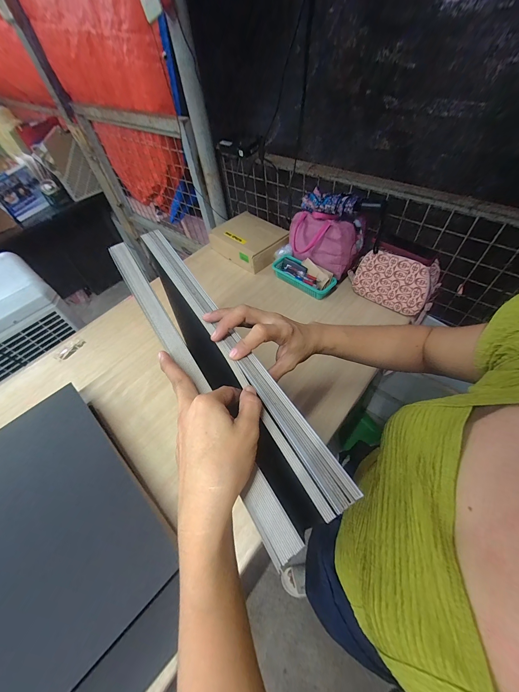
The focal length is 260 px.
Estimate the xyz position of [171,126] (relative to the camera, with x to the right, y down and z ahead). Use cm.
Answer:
(-33.4, -83.1, 98.0)

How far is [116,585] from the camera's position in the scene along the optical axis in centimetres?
50.0

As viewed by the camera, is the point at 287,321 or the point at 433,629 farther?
the point at 287,321

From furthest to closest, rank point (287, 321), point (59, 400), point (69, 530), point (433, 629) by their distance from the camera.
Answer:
point (59, 400) → point (69, 530) → point (287, 321) → point (433, 629)

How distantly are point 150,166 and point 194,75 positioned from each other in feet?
2.194

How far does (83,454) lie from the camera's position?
647 millimetres

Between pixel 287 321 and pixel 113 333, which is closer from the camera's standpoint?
pixel 287 321

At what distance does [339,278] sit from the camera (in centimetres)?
88.1

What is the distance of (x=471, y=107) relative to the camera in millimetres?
694

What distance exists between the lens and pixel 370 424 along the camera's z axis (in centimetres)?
151.5

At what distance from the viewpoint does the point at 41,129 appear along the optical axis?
1761mm

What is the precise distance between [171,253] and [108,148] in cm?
168.4

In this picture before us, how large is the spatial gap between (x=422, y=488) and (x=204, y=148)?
1.214 m

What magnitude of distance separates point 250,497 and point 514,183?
90.5 centimetres

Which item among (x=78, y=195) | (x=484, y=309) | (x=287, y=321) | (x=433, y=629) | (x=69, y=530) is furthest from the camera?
(x=78, y=195)

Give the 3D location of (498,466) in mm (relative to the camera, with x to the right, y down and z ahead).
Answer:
(167, 85, 181)

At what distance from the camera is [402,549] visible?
20.1cm

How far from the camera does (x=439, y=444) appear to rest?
223 millimetres

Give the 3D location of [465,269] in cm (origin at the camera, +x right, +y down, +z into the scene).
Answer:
(59.4, -21.9, 74.5)

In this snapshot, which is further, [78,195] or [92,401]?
[78,195]

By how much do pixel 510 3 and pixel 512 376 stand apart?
950mm

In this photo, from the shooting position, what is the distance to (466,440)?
0.687ft

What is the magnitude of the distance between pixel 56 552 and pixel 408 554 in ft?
2.148
